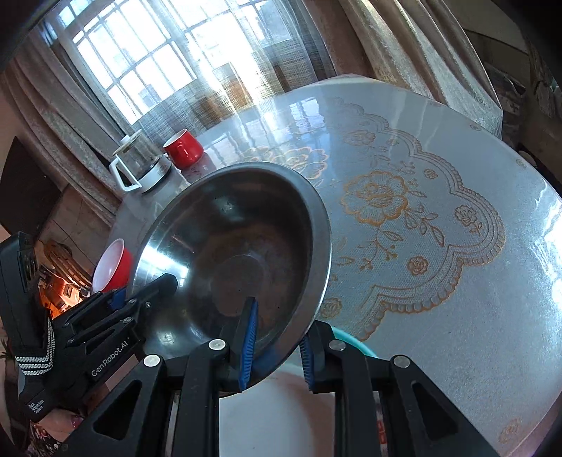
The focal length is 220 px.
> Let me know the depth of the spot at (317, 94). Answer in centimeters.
51.3 cm
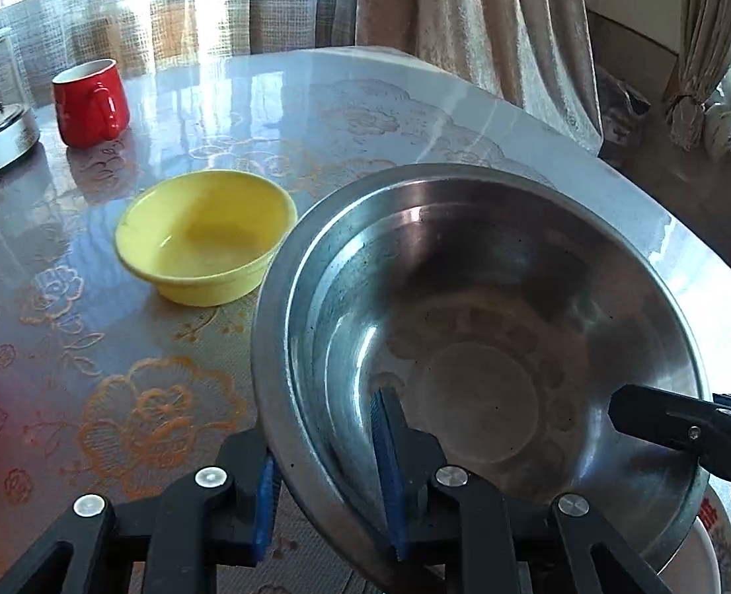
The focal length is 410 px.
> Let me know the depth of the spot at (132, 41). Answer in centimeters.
65.8 cm
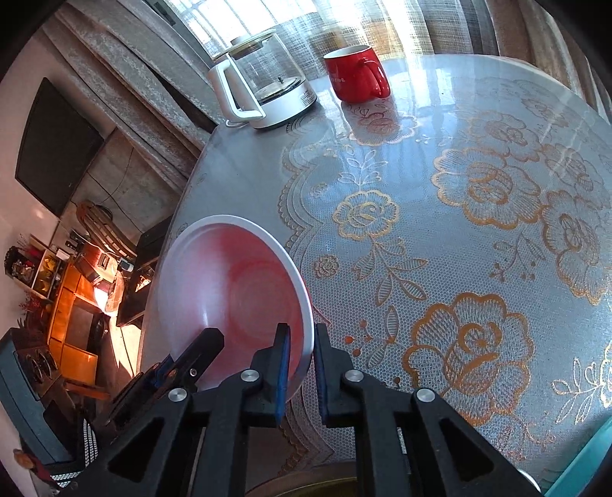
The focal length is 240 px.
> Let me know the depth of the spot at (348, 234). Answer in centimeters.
18.9 cm
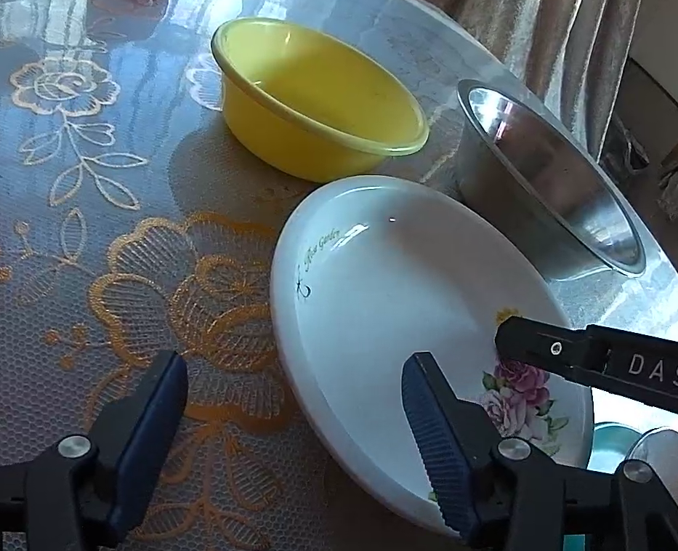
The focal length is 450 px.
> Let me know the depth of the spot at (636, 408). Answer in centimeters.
24.8 cm
